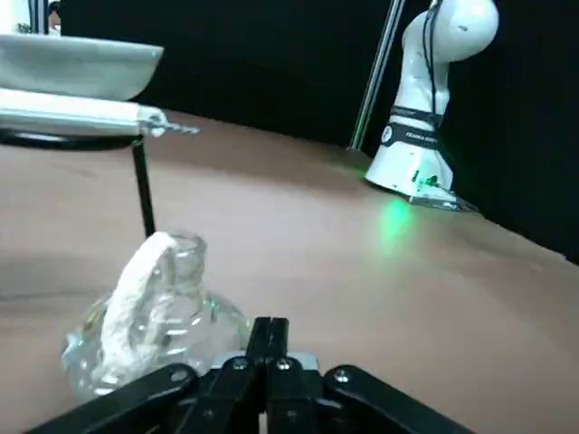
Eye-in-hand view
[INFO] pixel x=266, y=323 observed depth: 143 mm
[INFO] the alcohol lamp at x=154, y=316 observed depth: 140 mm
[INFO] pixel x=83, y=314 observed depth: 217 mm
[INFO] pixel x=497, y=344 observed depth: 294 mm
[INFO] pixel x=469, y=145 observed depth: 830 mm
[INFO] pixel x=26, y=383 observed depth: 166 mm
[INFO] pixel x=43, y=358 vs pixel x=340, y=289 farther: pixel x=340, y=289
